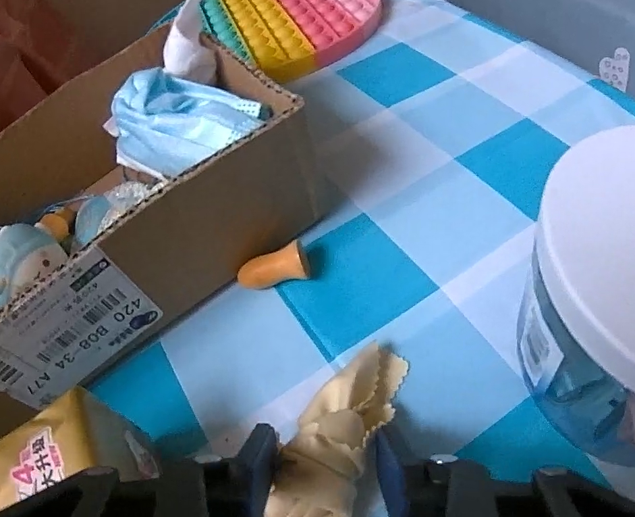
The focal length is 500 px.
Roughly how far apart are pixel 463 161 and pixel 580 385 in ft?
0.46

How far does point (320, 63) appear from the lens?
315mm

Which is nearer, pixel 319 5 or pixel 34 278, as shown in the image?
pixel 34 278

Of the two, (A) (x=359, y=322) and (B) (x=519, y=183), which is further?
(B) (x=519, y=183)

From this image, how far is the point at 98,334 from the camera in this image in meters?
0.19

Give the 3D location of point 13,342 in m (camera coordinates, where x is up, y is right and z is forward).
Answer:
(-0.028, -0.115, 0.163)

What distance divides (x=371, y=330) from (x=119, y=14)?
3.219 ft

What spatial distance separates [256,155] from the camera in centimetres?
18.5

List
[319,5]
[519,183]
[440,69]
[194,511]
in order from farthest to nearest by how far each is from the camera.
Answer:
1. [319,5]
2. [440,69]
3. [519,183]
4. [194,511]

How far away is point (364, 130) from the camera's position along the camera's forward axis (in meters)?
0.27

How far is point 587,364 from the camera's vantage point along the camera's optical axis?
0.12m

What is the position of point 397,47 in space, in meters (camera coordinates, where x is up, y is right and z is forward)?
(0.145, 0.053, 0.319)

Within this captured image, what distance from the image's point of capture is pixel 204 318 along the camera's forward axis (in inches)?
8.56

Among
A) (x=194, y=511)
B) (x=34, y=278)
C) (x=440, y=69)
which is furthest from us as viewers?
(x=440, y=69)

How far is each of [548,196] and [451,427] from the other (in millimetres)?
88

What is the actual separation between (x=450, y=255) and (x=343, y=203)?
0.06 metres

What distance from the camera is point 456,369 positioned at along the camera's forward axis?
0.18 m

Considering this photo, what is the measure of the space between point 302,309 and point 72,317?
0.309 feet

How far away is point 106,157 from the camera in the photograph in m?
0.28

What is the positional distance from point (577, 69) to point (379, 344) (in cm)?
22.5

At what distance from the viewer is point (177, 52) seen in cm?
21.6

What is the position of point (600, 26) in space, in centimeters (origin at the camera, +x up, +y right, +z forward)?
(33.1, 38.1, 55.7)

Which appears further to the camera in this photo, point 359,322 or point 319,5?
point 319,5
